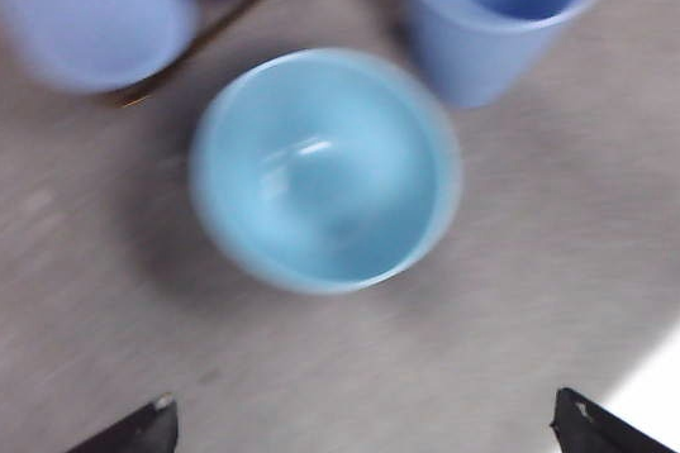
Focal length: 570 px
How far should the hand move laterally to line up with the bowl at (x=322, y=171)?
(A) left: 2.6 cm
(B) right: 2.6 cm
A
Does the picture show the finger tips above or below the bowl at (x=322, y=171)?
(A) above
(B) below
B
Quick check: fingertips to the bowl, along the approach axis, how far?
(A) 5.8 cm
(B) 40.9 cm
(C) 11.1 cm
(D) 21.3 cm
D
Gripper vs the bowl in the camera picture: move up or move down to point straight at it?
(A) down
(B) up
B
